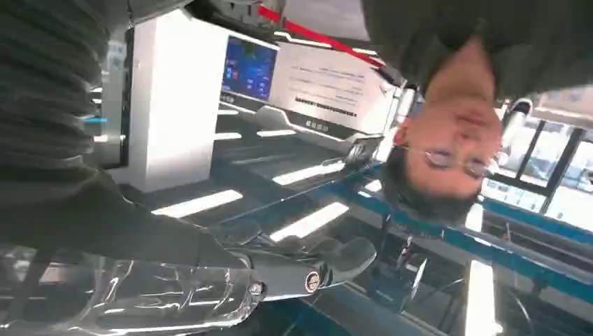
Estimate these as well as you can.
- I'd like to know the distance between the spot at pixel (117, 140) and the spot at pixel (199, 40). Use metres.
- 1.498 metres
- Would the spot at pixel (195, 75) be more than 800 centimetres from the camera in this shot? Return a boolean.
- false
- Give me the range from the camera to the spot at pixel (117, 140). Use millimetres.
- 3491 millimetres
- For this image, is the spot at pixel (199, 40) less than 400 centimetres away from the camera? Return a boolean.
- true
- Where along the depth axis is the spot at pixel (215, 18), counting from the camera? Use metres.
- 1.177 metres
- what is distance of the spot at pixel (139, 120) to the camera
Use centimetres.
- 330.9 centimetres
